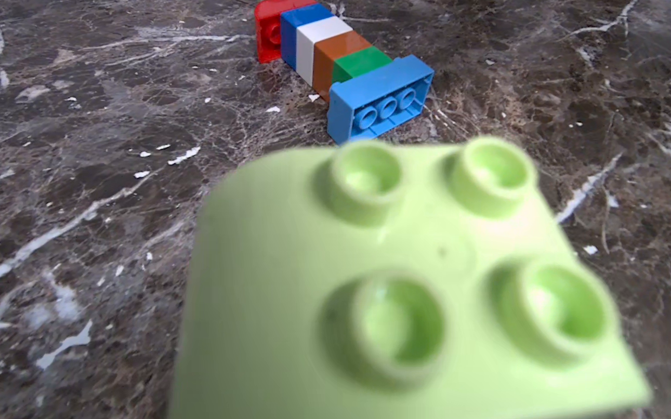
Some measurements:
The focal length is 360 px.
what is distance of pixel 127,110 to the camera
Give it in centimeters.
21.1 cm
Determine the distance from pixel 349,74 to the brick column near 335,48. Give it in centimeters.
2.4 cm
If I'm looking through this camera, how far away is the brick column near 335,48 in centimeters?
21.0 cm
Figure out the depth difference between pixel 223,17 and the closer pixel 349,74
Give it in centimeters.
8.0 cm
Please estimate how far pixel 248,100 lies from pixel 575,32. Give it in centimeters.
30.9 cm
From the camera, how far is pixel 610,96 in centimeters?
26.4 cm
